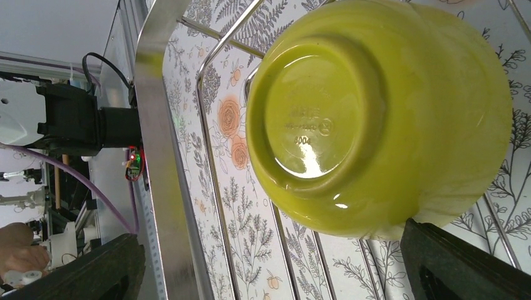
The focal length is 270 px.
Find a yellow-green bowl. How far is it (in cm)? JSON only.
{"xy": [379, 107], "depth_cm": 8.0}
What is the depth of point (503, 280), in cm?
5.7
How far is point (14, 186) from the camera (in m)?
2.703
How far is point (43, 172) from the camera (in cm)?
296.6
